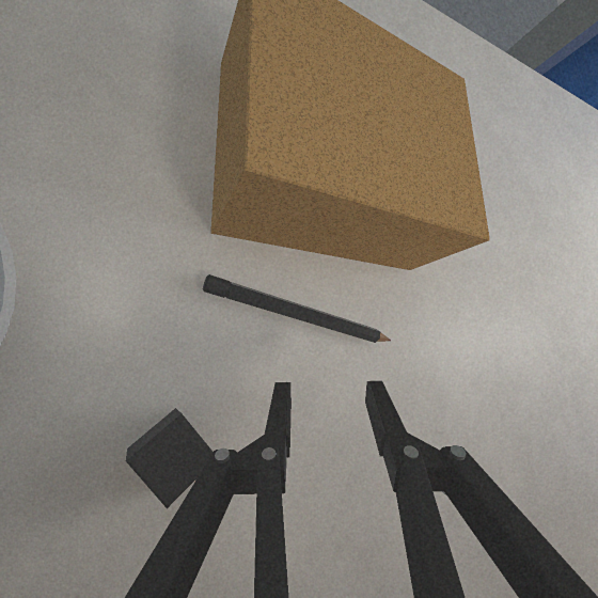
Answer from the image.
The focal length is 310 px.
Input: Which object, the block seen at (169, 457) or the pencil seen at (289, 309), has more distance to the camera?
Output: Checking the block seen at (169, 457) against the pencil seen at (289, 309), the farther from the camera turns out to be the pencil.
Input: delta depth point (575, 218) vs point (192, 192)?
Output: The depth of point (575, 218) minus the depth of point (192, 192) comes out to 0.231 meters.
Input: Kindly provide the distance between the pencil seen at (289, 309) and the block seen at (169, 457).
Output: From the pencil seen at (289, 309) to the block seen at (169, 457) it is 0.093 meters.
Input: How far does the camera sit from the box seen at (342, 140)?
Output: The z-distance from the camera to the box seen at (342, 140) is 0.149 meters.
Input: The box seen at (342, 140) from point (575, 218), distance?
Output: The straight-line distance between the box seen at (342, 140) and point (575, 218) is 0.431 meters.
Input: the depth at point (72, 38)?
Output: The z-distance from the camera to point (72, 38) is 0.165 meters.
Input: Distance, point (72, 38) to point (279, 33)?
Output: Going straight from point (72, 38) to point (279, 33) covers 0.114 meters.
